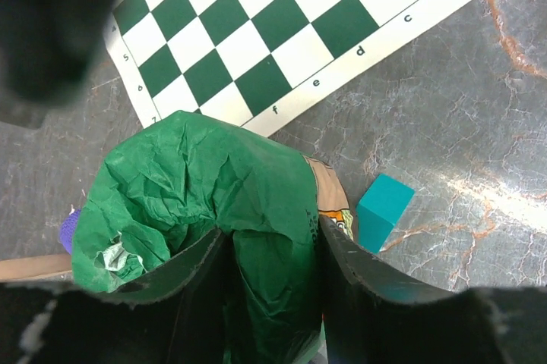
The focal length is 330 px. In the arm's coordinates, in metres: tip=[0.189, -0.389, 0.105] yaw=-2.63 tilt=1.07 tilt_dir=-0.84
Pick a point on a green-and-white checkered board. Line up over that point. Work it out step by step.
Green-and-white checkered board: at (238, 61)
Going straight down, the gripper lands at: (276, 223)
Offset right in the picture ≈ -0.065 m
Offset up in the picture ≈ 0.134 m
Picture right, in the arm's axes = (cos(yaw), sin(yaw)) = (cos(-2.63), sin(-2.63)) = (-0.872, -0.490)
Picture up, in the arm's axes = (-sin(yaw), cos(yaw)) = (0.490, -0.872)
Move = offset right × picture right + offset up × picture up = -0.065 × (-0.872, -0.490) + 0.134 × (0.490, -0.872) = (0.122, -0.085) m
New position = tip + move = (0.189, -0.389) + (0.122, -0.085) = (0.311, -0.474) m
Length of the move = √(0.122² + (-0.085)²) = 0.149 m
Lined up before moving (within 0.02 m)? 0.149 ≥ 0.02, so no
